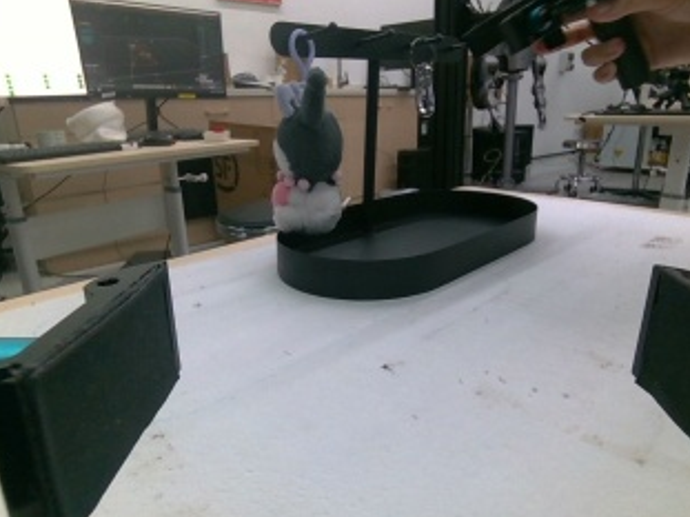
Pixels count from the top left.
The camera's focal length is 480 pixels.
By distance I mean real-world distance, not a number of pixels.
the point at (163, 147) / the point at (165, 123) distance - 25.7 inches
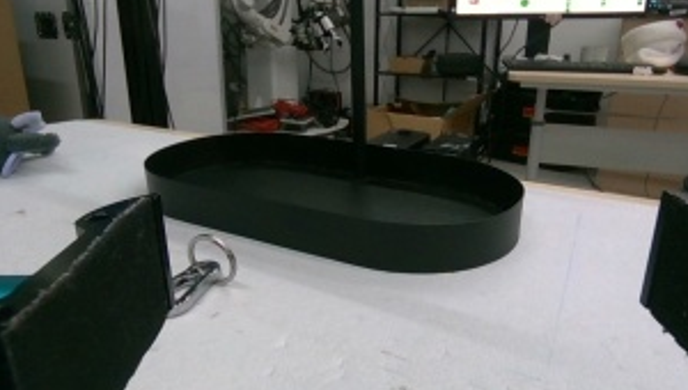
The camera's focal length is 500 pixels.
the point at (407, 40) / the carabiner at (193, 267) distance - 134.8 inches
